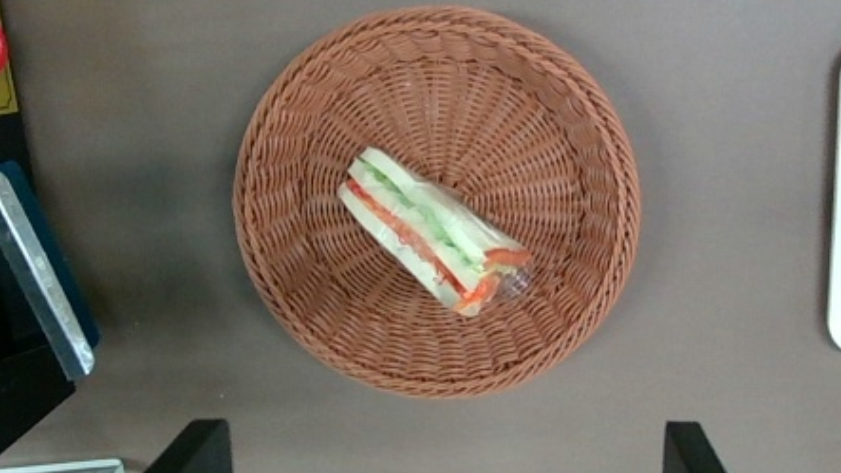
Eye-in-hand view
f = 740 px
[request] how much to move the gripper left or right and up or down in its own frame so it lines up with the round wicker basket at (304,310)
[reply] 5.5 inches left and 3.9 inches down
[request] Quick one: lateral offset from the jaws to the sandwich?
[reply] 1.4 inches left
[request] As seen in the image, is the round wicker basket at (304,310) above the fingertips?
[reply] yes
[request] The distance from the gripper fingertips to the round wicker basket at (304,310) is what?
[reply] 16.7 inches
